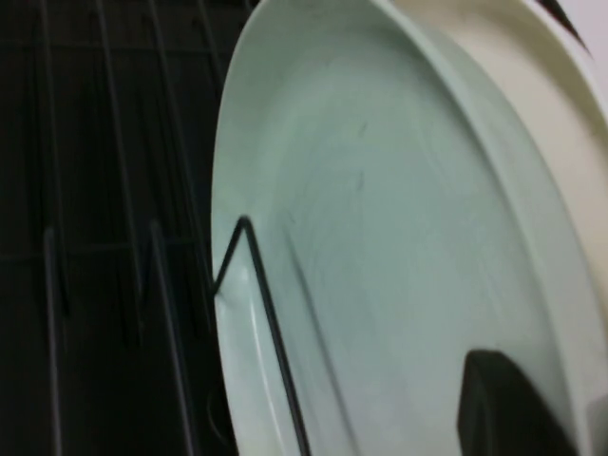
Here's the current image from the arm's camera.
Query: Which is closest to the camera between pixel (472, 365) and pixel (498, 418)?
Result: pixel (498, 418)
Query: Work out how far pixel (473, 433) is from the camera's viewpoint. (Unit: centimetres) A rough figure will do.
Result: 11
Query: Please tell me the depth of pixel (218, 78) as seen from the camera. (Unit: centimetres) A rough figure will do.
Result: 32
Query: What depth does the camera see pixel (518, 391) at in centimetres? A rough figure will do.
Result: 10
Query: Find out if pixel (514, 387) is farther than 7.7 centimetres from the camera
Result: Yes
Query: In three-dimensional space, how far apart are pixel (518, 391) and pixel (498, 418) in centimetres? A rough figure will do.
Result: 1
Query: how far apart pixel (218, 78) and pixel (472, 365)
(Unit: centimetres) A rough figure will do.
Result: 25
